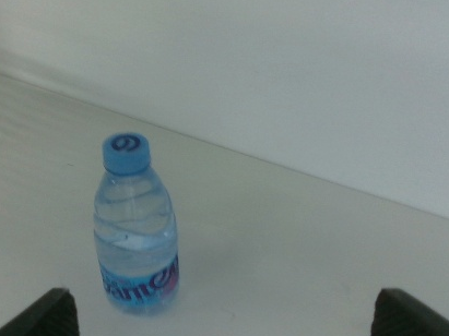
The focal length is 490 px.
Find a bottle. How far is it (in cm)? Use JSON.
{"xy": [134, 215], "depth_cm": 33.2}
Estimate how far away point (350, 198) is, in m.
0.54
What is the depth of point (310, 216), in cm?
51.6
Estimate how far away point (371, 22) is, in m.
0.43
